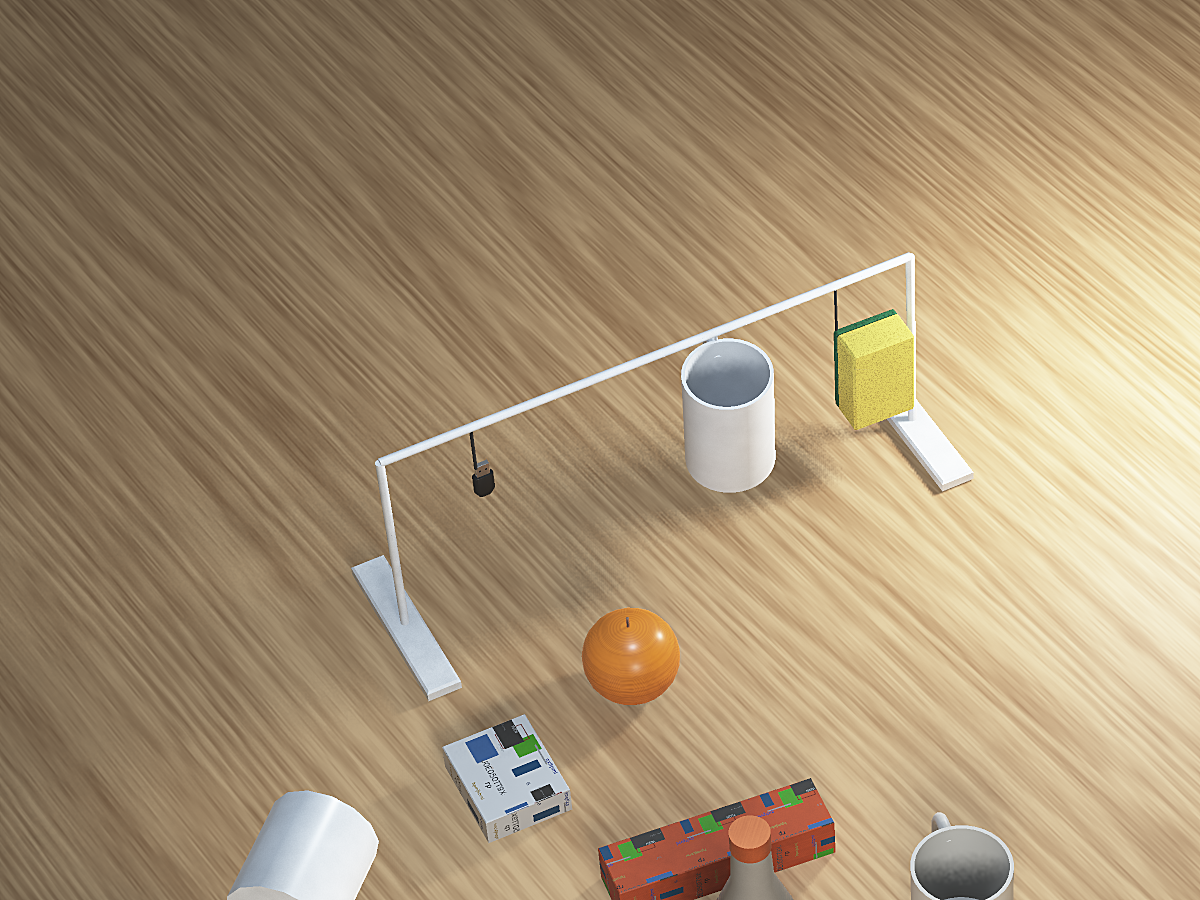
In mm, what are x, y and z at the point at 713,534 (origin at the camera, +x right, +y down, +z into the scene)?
(96, 71, 3238)

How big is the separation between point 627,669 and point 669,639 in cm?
4.5

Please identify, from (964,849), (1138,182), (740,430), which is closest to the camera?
(964,849)

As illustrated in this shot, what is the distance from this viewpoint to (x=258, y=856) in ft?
8.196

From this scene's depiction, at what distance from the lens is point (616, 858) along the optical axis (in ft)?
9.703

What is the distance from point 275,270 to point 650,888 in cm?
82.3

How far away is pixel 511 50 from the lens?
369.6cm

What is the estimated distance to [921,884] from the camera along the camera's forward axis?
2.915 m

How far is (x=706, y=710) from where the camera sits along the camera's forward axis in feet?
10.186

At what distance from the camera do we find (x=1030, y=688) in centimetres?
309.7

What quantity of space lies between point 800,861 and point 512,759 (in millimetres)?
246

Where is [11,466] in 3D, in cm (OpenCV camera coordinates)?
(-51.5, 1.4, 335.1)

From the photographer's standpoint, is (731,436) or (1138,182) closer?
(731,436)

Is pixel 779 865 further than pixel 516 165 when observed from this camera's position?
No

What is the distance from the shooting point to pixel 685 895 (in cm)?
296.4

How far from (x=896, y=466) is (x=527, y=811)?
0.487 m

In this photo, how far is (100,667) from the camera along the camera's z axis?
10.439 feet
